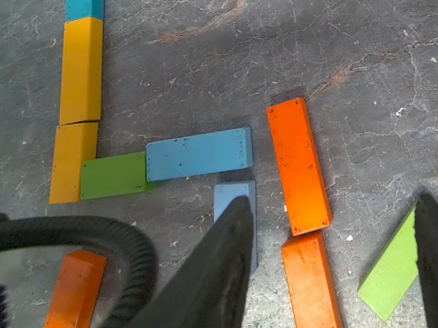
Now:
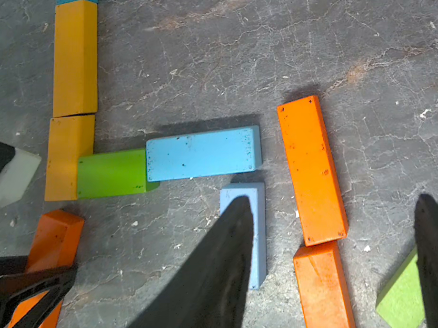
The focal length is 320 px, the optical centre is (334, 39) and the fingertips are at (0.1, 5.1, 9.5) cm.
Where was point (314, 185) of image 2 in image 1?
[300, 180]
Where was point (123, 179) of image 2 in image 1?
[124, 180]
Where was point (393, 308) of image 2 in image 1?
[374, 291]
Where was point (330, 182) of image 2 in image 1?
[315, 176]
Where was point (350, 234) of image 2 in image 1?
[334, 225]
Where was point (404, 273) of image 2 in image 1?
[383, 257]
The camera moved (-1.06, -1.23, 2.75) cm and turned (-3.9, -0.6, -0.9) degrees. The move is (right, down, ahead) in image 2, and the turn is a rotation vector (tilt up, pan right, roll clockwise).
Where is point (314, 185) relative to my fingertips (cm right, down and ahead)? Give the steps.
Match in image 1: (300, 180)
Lens distortion: small
Without the rotation = (300, 180) rotated by (3.9, 0.6, 0.9) degrees = (302, 154)
Parallax in y = 154 - 185 = -31 px
Pixels from centre = 154 - 39 = 115 px
Depth = (focal length · move down - pixels from centre · move ahead) / parallax = (320 · (-1.23) - 115 · 2.75) / (-31) = (-393.6 - 316.25) / (-31) = -709.85 / (-31) = 22.9 cm
Right of the camera ≈ -1.5 cm
Down from the camera ≈ 9.8 cm
Offset = (right, down, depth) - fingertips = (-1.5, 9.8, 22.9) - (0.1, 5.1, 9.5) = (-1.6, 4.7, 13.4) cm
Between the fingers? no
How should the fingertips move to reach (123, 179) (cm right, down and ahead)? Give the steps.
Match in image 1: (124, 180)
Lens distortion: small
Without the rotation = (124, 180) rotated by (3.9, 0.6, 0.9) degrees = (132, 151)
Parallax in y = 151 - 179 = -28 px
Pixels from centre = 151 - 39 = 112 px
Depth = (focal length · move down - pixels from centre · move ahead) / parallax = (320 · (-1.23) - 112 · 2.75) / (-28) = (-393.6 - 308) / (-28) = -701.6 / (-28) = 25.1 cm
Right of the camera ≈ -16.6 cm
Down from the camera ≈ 10.3 cm
Offset = (right, down, depth) - fingertips = (-16.6, 10.3, 25.1) - (0.1, 5.1, 9.5) = (-16.7, 5.2, 15.6) cm
Between the fingers? no
